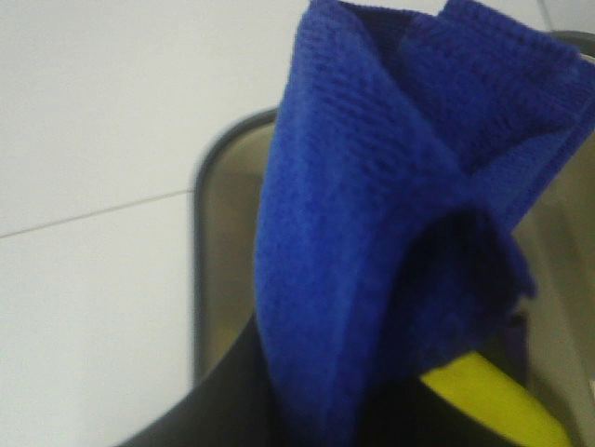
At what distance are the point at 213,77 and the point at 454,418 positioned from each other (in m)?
0.577

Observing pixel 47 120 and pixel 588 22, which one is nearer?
pixel 588 22

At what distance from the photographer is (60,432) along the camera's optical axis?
0.497m

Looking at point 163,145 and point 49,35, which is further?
point 49,35

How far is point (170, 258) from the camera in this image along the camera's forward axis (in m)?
0.527

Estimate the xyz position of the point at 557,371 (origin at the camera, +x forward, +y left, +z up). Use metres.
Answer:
(0.377, -0.208, -0.131)

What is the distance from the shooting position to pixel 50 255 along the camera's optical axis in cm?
57.9

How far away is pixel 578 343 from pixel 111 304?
46.2 centimetres

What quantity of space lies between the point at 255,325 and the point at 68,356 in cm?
51.4

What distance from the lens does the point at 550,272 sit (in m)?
0.391

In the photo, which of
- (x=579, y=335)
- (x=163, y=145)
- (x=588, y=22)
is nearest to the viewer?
(x=579, y=335)

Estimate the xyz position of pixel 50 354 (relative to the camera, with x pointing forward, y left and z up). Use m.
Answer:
(0.532, 0.280, -0.166)

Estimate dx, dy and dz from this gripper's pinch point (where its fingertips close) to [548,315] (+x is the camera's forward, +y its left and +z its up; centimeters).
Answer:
(26.8, -20.7, -5.8)

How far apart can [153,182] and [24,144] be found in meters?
0.231

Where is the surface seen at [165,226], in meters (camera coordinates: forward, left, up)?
(0.544, 0.155, -0.022)

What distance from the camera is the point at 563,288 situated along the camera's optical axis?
1.253 feet

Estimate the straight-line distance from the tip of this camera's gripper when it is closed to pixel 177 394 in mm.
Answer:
404

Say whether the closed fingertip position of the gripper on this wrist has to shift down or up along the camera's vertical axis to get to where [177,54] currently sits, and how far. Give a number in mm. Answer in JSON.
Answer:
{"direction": "up", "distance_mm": 236}

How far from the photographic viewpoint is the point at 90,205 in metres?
0.585

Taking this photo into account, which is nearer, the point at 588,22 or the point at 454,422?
the point at 454,422

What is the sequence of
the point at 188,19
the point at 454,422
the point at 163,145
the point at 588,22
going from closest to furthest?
the point at 454,422, the point at 588,22, the point at 163,145, the point at 188,19

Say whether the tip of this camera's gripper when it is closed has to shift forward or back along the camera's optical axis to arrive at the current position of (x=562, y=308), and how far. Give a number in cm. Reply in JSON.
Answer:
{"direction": "forward", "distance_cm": 26.2}

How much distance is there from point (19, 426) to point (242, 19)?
54.7 cm

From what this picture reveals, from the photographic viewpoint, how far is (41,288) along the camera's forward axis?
1.861 feet

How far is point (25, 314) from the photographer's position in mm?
561

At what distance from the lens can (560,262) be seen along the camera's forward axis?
15.12 inches

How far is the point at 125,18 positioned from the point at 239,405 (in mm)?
724
